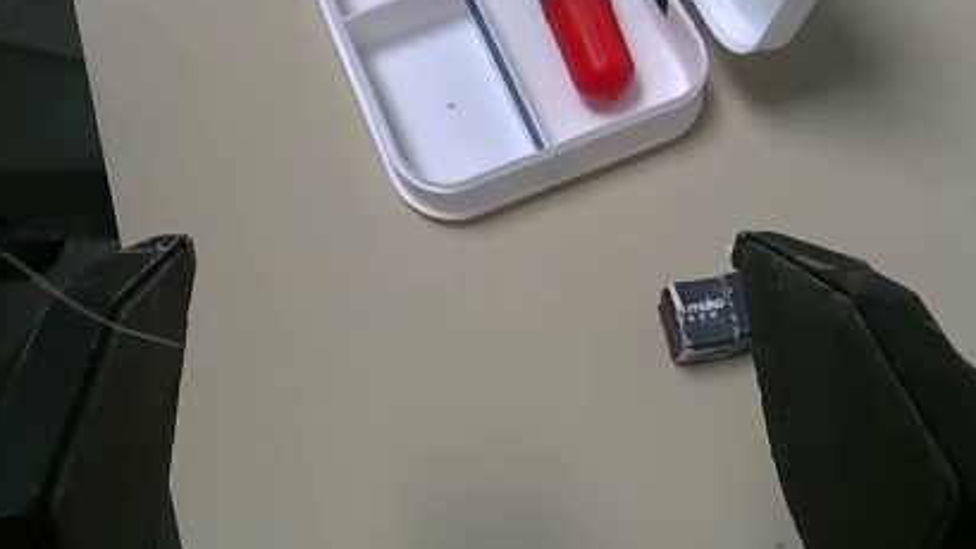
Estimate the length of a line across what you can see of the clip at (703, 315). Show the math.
Actual size ≈ 1.9 cm
Edge pixels: (697, 280), (712, 360)
Apparent size = √((712 - 697)² + (360 - 280)²) = 81 px
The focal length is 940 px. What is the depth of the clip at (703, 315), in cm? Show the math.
Distance from the camera = focal length · actual size / apparent size = 940 · 1.9 / 81 = 22.0 cm
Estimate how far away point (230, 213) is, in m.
0.252
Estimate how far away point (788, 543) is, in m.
0.201
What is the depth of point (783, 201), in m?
0.235
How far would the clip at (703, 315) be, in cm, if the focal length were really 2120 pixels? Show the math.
Distance from the camera = focal length · actual size / apparent size = 2120 · 1.9 / 81 = 49.7 cm
